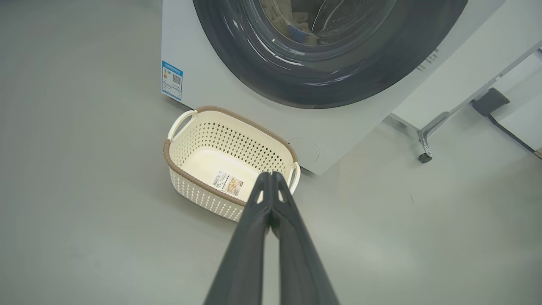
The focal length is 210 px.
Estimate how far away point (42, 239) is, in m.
0.366
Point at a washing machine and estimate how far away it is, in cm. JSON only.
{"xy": [311, 65], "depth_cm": 43.9}
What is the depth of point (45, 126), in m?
0.496
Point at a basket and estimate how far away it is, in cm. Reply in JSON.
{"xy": [222, 148], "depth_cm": 62.6}
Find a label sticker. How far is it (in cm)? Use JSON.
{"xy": [228, 183], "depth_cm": 57.6}
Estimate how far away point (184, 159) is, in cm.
55.6
